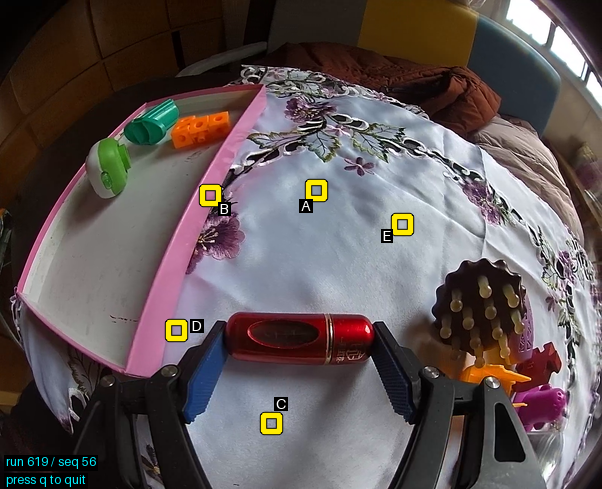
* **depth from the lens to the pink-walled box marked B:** 14.8 cm
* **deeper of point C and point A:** point A
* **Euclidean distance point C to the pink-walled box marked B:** 14.7 cm
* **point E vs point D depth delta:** 4.5 cm
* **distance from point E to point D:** 17.0 cm
